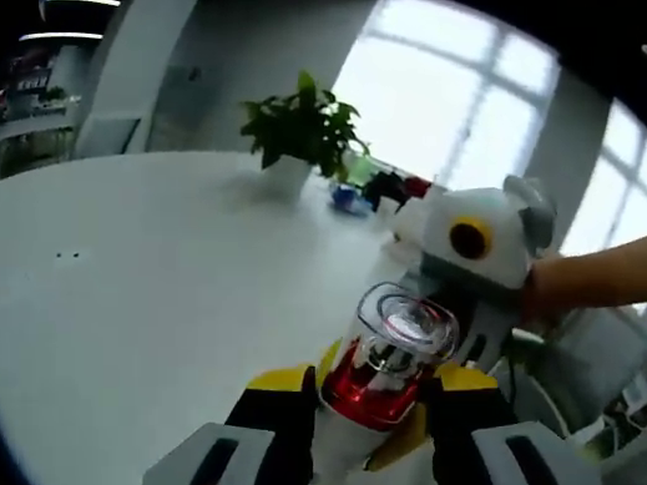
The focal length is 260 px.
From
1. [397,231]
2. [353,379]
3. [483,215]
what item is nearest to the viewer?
[353,379]

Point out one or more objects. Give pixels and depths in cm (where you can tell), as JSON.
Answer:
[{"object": "potted plant", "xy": [301, 136], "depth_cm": 68.9}, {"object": "white table", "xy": [126, 323]}]

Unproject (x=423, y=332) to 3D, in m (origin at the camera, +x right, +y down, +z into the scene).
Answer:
(0.037, 0.034, 0.090)

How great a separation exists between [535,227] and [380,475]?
226 millimetres

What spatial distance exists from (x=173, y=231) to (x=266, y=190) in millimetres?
437

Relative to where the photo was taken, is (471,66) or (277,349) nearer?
(277,349)

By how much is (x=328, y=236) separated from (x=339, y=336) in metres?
0.331

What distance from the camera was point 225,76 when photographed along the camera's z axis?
2.170m

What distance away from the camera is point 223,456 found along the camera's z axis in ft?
0.149

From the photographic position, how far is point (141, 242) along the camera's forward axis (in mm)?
346

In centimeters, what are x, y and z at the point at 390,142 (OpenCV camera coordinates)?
(51.8, -80.6, 196.6)

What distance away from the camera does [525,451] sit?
36 millimetres

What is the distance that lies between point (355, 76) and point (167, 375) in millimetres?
2323

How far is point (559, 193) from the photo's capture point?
58.22 inches

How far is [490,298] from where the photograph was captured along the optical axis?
0.485 ft

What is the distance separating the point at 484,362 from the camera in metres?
0.125

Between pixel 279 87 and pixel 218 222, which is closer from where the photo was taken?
pixel 218 222

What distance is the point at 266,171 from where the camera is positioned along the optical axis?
73.2 centimetres
